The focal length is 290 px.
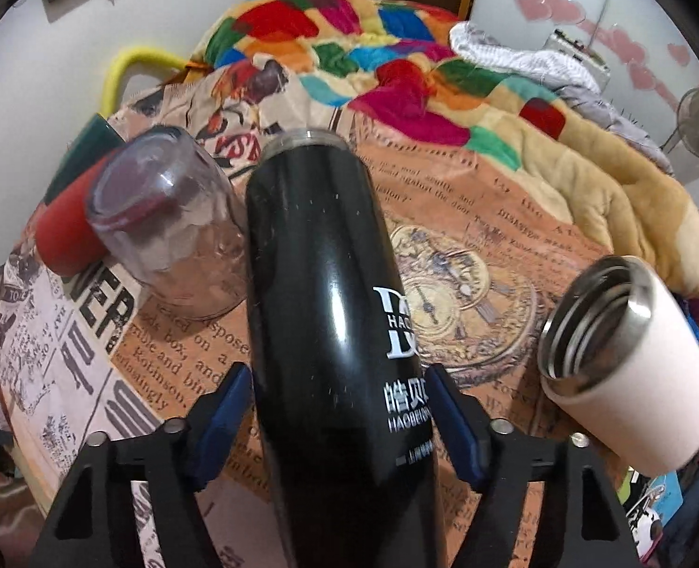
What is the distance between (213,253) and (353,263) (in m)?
0.064

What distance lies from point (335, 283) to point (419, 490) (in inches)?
2.82

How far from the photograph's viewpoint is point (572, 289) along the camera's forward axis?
128 mm

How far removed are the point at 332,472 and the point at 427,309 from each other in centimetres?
10.0

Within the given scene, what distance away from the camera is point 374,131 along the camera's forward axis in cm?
31.6

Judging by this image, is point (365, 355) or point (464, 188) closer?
point (365, 355)

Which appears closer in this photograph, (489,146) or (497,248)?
(497,248)

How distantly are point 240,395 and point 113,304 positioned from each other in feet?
0.446

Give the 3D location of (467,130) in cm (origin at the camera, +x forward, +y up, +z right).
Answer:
(35.4, 22.5, 17.4)

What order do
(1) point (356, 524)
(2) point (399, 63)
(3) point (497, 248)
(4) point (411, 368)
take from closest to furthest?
(1) point (356, 524) → (4) point (411, 368) → (3) point (497, 248) → (2) point (399, 63)

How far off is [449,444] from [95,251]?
233 mm

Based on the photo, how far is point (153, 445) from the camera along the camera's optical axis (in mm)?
56

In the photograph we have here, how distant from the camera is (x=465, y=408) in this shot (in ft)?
0.266

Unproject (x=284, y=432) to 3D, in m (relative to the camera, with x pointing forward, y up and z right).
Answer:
(0.077, -0.044, -0.019)

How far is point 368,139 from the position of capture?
316mm

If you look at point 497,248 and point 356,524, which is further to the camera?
point 497,248

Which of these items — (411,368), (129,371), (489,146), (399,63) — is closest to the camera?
(411,368)

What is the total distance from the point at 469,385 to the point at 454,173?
23.1 centimetres

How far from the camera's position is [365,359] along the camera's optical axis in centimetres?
8.0

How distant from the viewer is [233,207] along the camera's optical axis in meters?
0.119

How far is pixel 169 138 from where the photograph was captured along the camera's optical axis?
0.286ft

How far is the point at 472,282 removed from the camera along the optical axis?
154mm

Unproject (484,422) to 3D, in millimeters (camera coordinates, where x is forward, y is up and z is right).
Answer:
(74, -42, 42)
